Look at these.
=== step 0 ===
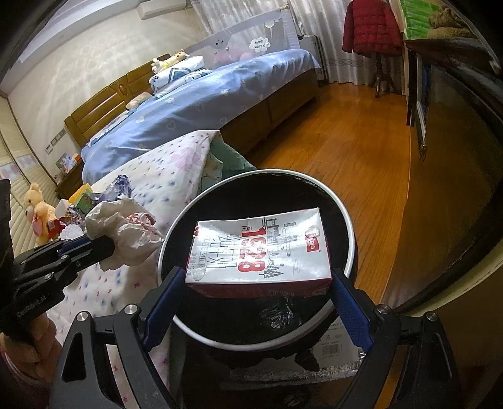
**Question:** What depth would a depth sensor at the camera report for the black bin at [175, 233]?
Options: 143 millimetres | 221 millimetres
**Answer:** 221 millimetres

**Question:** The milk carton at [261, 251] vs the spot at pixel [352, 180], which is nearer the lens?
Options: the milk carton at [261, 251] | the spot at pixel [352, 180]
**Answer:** the milk carton at [261, 251]

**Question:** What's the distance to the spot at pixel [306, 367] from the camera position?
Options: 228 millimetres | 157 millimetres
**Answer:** 157 millimetres

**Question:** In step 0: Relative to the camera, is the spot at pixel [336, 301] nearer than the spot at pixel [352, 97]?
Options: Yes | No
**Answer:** Yes

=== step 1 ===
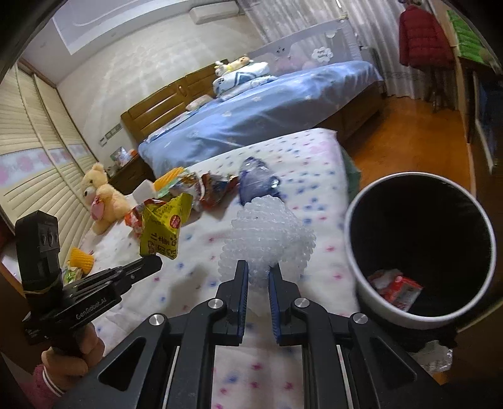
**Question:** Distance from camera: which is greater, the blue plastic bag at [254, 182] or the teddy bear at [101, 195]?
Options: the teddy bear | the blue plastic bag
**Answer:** the teddy bear

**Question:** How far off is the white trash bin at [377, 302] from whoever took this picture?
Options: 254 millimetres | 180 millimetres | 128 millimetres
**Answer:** 128 millimetres

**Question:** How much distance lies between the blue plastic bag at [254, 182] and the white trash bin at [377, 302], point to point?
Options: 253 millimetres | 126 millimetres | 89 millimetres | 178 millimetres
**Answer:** 178 millimetres

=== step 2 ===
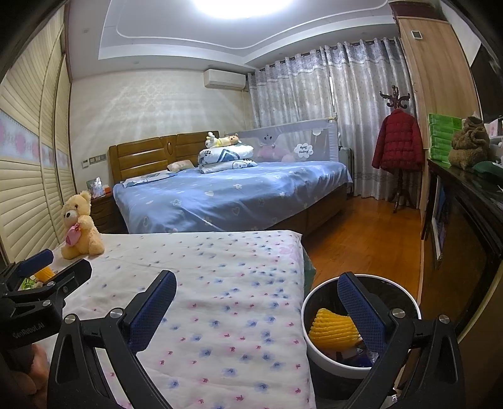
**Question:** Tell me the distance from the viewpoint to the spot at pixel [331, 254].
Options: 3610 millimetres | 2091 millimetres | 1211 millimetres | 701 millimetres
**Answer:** 1211 millimetres

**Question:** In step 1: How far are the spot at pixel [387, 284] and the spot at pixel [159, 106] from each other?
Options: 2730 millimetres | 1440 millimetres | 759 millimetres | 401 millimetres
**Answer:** 2730 millimetres

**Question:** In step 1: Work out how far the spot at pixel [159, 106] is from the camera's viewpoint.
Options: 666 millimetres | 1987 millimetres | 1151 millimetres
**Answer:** 1987 millimetres

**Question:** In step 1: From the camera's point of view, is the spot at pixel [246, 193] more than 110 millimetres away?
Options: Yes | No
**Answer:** Yes

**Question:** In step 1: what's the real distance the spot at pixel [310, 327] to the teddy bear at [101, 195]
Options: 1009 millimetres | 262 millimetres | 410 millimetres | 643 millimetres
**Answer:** 643 millimetres

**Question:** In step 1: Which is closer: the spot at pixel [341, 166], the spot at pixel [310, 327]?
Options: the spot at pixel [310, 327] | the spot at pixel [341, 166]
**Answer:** the spot at pixel [310, 327]

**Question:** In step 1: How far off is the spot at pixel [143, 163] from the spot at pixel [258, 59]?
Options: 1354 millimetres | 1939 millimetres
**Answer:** 1939 millimetres

